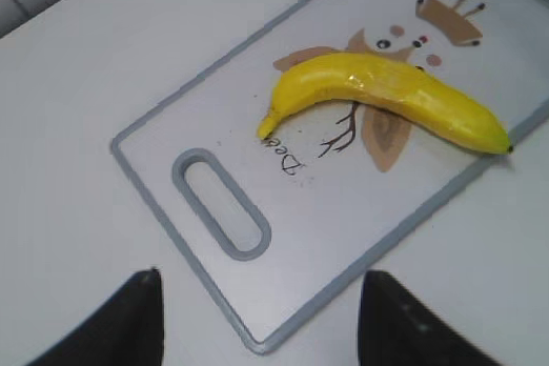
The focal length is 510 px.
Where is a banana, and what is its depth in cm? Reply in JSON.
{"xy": [374, 80], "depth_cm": 39.7}
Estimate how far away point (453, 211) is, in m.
0.38
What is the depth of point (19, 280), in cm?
42.5
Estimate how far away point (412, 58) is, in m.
0.43
